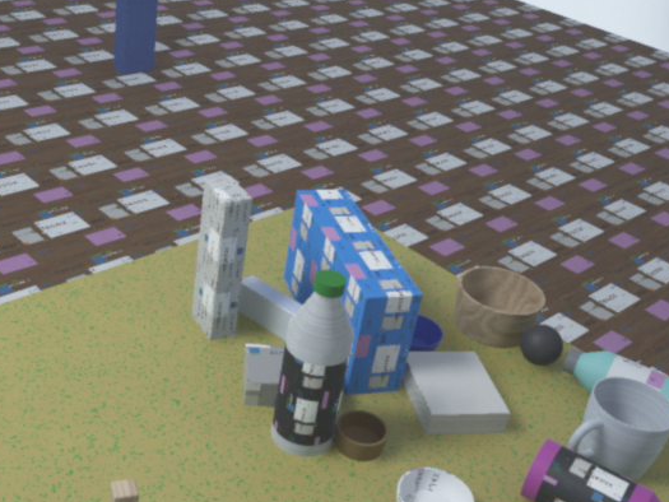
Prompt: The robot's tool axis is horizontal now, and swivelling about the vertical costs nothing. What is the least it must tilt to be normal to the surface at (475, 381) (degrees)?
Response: 90°

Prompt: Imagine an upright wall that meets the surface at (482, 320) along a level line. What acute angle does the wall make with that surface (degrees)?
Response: 7°

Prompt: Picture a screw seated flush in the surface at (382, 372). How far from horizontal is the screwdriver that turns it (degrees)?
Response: 0°

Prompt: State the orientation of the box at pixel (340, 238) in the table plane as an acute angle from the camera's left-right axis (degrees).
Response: 70°

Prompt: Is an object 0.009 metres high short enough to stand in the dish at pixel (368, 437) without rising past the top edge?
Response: Yes

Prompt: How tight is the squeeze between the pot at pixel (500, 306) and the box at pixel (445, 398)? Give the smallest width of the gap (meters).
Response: 0.059 metres

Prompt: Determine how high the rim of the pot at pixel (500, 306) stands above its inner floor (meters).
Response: 0.053 metres

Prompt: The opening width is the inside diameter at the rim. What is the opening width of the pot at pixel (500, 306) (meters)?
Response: 0.101 metres

